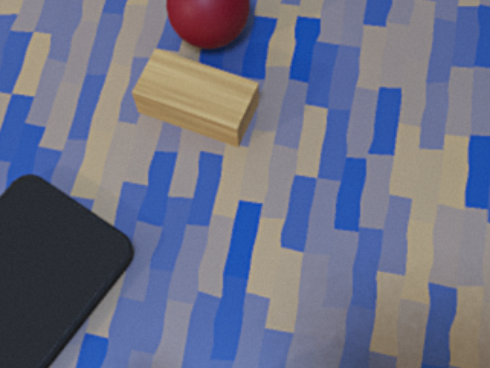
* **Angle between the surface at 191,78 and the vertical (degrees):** 90
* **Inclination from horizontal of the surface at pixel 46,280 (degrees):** 0
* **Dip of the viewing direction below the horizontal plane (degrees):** 65
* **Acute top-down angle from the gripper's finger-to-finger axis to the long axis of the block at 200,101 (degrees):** 23
